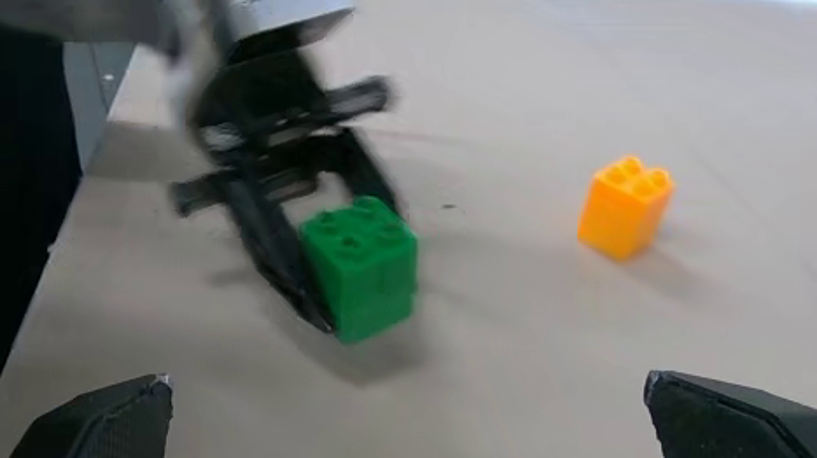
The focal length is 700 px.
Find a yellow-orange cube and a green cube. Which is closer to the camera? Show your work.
Yellow-orange cube: pixel (630, 194), depth: about 33.8 cm
Green cube: pixel (359, 247), depth: about 26.1 cm
Compare the depths: 26.1 < 33.8
Closer: green cube
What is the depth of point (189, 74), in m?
0.263
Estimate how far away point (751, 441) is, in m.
0.077
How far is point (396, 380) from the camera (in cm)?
27.1
